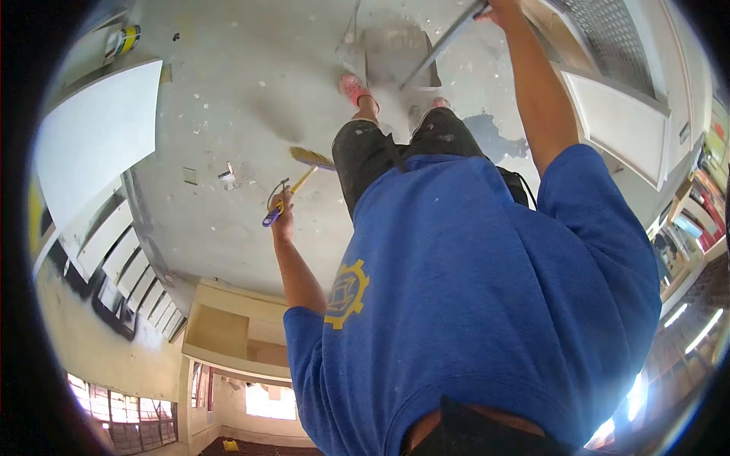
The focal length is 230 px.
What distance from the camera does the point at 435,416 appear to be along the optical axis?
0.383 feet

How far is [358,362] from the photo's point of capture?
0.189 m

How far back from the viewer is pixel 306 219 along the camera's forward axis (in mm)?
1749

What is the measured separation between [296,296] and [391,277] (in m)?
0.310

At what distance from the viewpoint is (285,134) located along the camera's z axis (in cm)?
115.8

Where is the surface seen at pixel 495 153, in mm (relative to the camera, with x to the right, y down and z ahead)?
(740, -427, 1444)

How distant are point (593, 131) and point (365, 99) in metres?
1.529

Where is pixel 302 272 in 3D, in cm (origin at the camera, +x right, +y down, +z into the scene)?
(-18.5, 12.4, 47.9)

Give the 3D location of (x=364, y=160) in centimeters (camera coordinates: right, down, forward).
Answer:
(-5.9, -14.2, 58.7)

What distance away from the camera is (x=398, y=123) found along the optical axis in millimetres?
1203

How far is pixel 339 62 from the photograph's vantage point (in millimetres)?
947

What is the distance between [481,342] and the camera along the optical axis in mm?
138

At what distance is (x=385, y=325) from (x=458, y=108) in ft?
4.331

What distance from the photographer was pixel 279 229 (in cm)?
50.5

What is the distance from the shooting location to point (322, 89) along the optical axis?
1.032 metres

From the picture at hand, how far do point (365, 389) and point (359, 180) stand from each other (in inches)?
18.22
